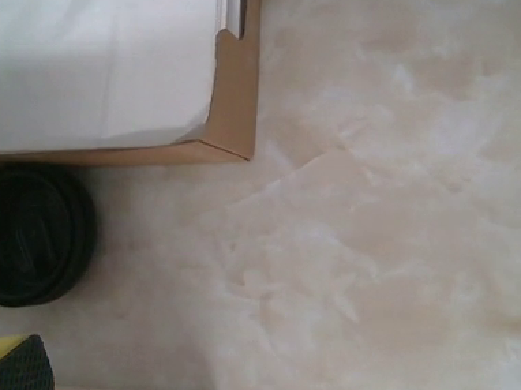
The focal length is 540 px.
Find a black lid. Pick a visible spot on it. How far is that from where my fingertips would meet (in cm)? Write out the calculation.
Where the fingertips would meet: at (310, 362), depth: about 9.3 cm
Black lid: at (26, 225), depth: about 35.2 cm
Ahead = object depth - fingertip depth = 35.2 - 9.3 = 25.9 cm
Right of the fingertips: about -18.6 cm
Down from the fingertips: about 0.8 cm
Distance = sqrt(ahead^2 + right^2 + down^2) = sqrt(25.9^2 + (-18.6)^2 + 0.8^2) = 31.9 cm
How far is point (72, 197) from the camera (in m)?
0.328
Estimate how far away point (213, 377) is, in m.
0.311
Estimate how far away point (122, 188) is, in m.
0.354
